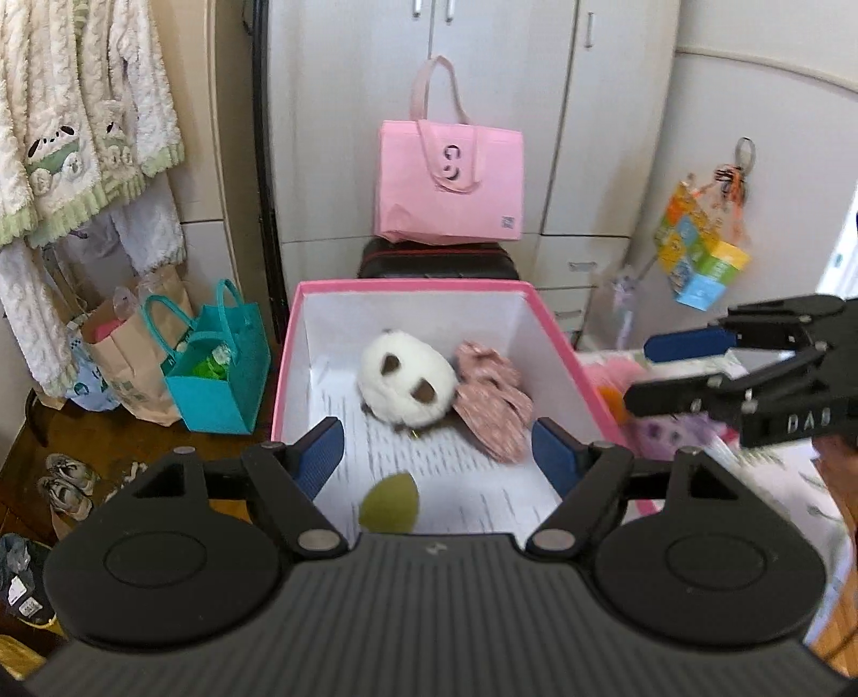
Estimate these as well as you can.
Does the width of the white panda plush exceed 200 millimeters? no
Okay, the white panda plush versus the pink tote bag: which one's closer to the camera? The white panda plush, by the look of it.
